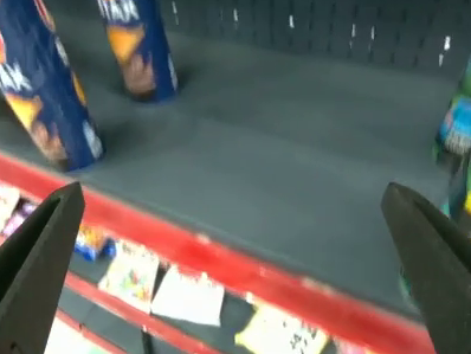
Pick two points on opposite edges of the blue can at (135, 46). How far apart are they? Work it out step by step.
Actual size ~ 6.0 cm
Endpoints: (114, 53), (166, 37)
Size in pixels = sqrt((166 - 114)**2 + (53 - 37)**2) = 54 px
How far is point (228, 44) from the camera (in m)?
0.539
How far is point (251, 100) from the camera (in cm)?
46.1
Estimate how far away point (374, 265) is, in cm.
31.2
